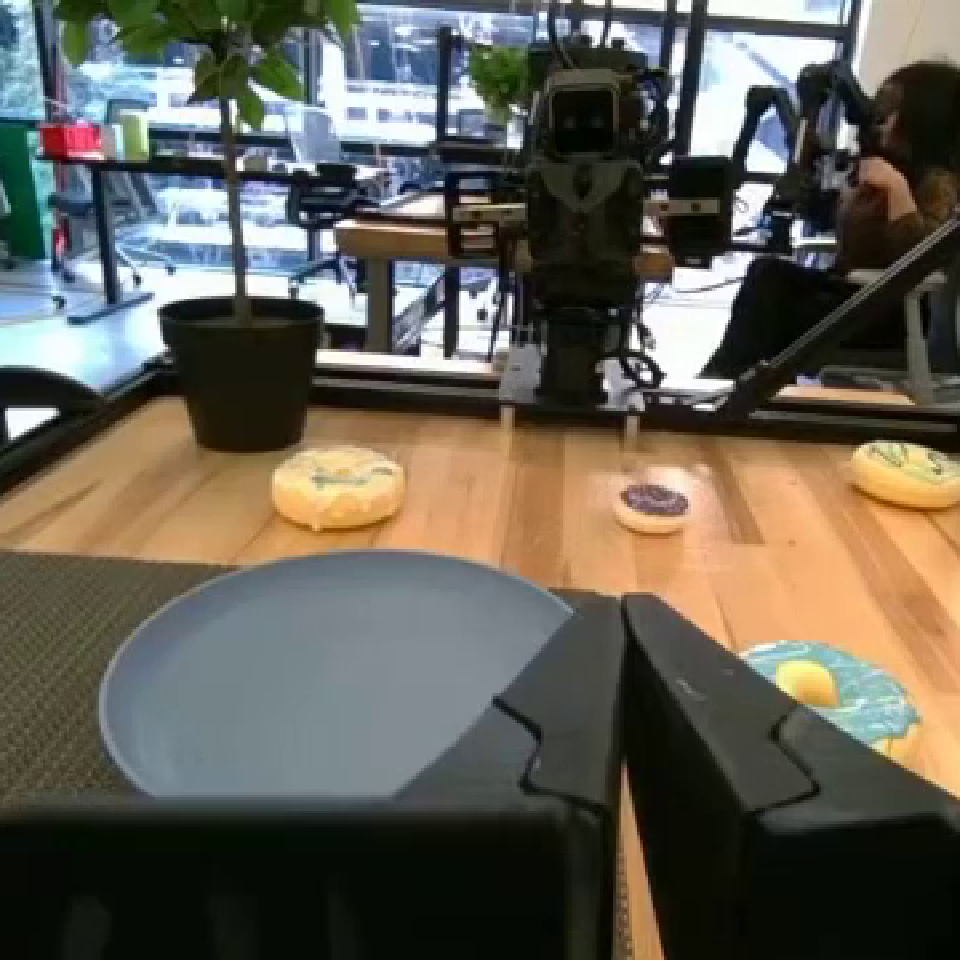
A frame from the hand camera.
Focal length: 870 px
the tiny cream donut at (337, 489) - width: 0.08 meters
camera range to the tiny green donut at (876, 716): 0.35 meters
